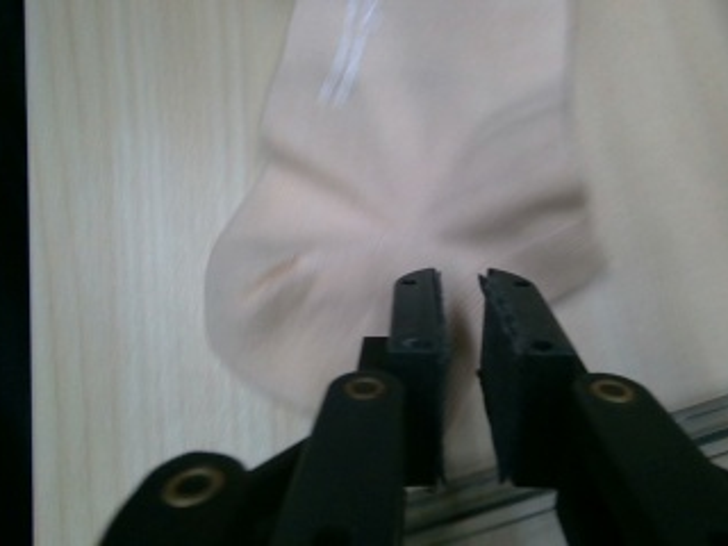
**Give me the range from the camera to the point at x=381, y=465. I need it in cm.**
5.5

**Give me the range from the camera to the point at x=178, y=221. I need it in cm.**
13.4

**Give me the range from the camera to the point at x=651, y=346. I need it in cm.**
11.9

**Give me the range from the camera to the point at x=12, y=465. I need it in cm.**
12.8

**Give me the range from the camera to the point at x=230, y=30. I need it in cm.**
15.0

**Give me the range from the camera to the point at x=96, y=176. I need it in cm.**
13.9

